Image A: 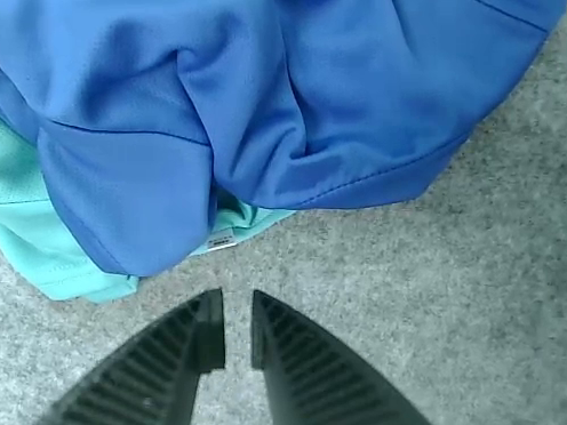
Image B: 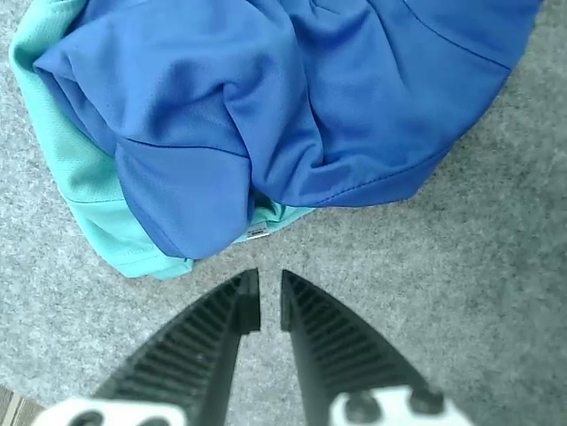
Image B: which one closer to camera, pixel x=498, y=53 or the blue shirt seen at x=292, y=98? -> The blue shirt seen at x=292, y=98
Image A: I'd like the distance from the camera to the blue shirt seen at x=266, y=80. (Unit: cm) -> Roughly 20.0 centimetres
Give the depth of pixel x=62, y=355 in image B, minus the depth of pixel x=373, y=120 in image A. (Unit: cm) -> 4.9 centimetres
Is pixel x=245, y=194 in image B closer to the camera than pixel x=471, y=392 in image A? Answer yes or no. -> Yes
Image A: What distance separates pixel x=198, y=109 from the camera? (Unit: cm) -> Roughly 19.6 centimetres
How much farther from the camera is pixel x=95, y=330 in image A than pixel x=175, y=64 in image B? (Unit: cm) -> 9.0 centimetres
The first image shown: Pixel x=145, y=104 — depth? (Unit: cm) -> Roughly 19.1 centimetres
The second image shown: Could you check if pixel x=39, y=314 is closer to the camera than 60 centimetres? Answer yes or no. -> Yes
